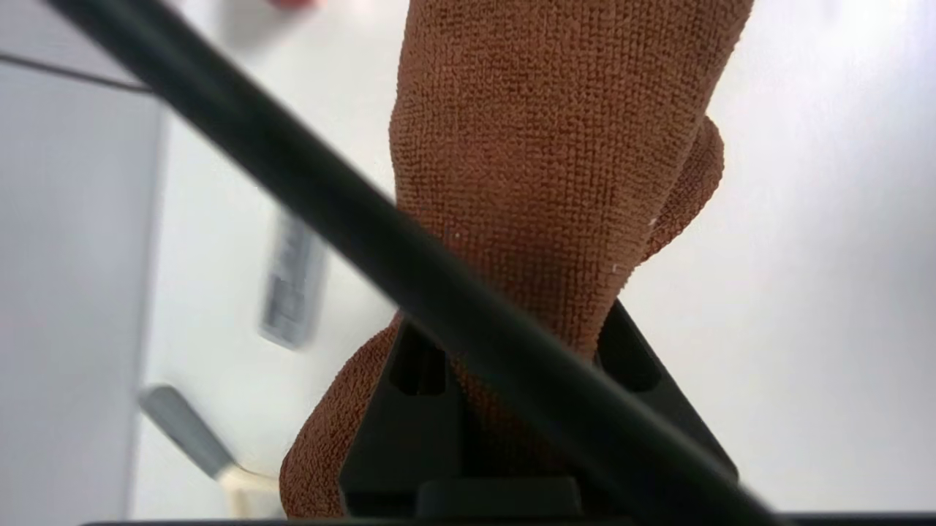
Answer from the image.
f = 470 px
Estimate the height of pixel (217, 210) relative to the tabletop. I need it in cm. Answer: 0.0 centimeters
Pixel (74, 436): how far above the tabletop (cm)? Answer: 4.6 centimeters
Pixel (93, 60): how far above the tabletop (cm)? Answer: 5.5 centimeters
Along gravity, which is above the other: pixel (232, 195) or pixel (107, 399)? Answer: pixel (107, 399)
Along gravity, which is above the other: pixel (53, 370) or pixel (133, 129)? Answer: pixel (53, 370)
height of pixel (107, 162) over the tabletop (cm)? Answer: 4.1 centimeters
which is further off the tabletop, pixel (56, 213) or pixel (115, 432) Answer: pixel (56, 213)
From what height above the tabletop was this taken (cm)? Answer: 26.2 centimeters
